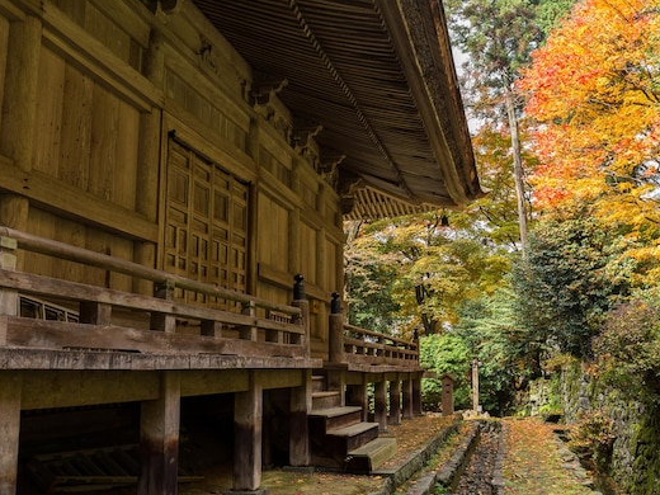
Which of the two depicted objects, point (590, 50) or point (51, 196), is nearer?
point (51, 196)

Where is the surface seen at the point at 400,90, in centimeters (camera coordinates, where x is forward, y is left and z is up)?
(843, -96, 214)

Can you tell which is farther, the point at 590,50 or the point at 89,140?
the point at 590,50

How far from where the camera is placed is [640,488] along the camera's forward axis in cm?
1161

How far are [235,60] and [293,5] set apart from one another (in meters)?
2.31

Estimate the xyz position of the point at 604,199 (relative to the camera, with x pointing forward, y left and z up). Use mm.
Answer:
(16799, -7447, 1291)

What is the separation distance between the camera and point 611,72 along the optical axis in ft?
54.6

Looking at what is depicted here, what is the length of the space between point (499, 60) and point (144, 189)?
28602 mm

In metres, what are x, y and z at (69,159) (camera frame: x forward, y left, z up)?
(5.66, 2.39, 0.81)

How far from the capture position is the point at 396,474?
8.05 metres

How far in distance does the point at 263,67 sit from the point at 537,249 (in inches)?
476

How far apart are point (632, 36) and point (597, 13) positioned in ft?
4.44

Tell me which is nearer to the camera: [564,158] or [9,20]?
[9,20]

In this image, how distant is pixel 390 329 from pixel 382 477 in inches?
840

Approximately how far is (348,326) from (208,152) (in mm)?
4507

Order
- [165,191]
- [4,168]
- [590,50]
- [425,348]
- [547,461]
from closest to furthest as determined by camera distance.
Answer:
[4,168]
[165,191]
[547,461]
[590,50]
[425,348]

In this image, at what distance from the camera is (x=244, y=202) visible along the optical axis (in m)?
9.30

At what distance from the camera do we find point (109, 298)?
14.4 ft

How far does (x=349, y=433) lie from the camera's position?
27.5 feet

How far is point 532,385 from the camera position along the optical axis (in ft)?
77.5

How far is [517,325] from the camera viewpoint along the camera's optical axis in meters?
20.0

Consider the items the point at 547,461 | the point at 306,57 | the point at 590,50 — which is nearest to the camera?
the point at 306,57

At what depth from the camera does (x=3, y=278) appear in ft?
11.4
